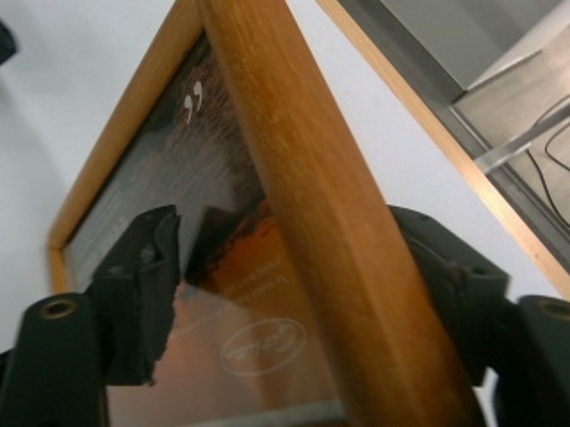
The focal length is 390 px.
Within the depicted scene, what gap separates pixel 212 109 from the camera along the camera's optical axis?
9.5 centimetres

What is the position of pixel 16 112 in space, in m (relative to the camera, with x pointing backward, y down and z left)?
(-0.222, -0.062, 0.166)

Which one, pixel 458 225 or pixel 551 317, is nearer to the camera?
pixel 551 317

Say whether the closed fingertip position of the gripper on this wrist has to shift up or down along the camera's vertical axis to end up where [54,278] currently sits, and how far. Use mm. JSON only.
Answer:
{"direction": "down", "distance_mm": 25}

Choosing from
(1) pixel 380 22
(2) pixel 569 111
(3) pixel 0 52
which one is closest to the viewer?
(3) pixel 0 52

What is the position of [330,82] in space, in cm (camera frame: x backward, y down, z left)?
(-35.5, -11.8, -4.0)

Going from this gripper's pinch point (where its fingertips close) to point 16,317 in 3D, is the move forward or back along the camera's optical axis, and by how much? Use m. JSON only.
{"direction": "forward", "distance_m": 0.067}

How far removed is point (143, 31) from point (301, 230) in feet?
0.94

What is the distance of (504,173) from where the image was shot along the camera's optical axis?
166.1 centimetres

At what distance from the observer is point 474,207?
35.9 centimetres

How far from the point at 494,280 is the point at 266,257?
0.140ft

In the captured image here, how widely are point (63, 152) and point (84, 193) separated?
74 millimetres

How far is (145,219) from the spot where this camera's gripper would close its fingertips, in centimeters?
3.9

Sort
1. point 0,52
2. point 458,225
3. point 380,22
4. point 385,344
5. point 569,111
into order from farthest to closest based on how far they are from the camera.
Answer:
point 380,22
point 569,111
point 458,225
point 0,52
point 385,344

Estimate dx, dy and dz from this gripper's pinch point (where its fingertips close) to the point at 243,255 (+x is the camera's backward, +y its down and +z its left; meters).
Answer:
(0.025, 0.001, 0.007)

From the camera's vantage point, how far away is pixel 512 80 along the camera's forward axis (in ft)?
6.47

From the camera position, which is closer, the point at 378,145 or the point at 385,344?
the point at 385,344

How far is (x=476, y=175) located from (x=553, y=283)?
0.12 metres

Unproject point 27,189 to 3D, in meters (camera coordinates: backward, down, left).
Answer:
(-0.207, -0.014, 0.148)

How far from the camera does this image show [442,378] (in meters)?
0.06

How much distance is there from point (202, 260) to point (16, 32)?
25.5cm

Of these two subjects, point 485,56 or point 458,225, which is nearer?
point 458,225

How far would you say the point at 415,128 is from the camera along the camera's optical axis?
37.8 cm

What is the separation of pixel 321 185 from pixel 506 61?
1.95 meters

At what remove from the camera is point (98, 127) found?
24.1 cm

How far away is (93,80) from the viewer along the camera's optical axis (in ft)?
0.83

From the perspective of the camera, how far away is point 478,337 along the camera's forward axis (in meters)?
0.07
